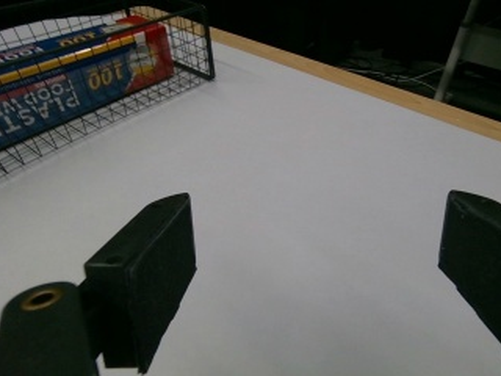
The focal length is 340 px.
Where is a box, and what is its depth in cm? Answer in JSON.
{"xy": [36, 83], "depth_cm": 29.0}
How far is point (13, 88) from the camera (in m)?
0.279
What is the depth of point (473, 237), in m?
0.084
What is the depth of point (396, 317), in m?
0.196
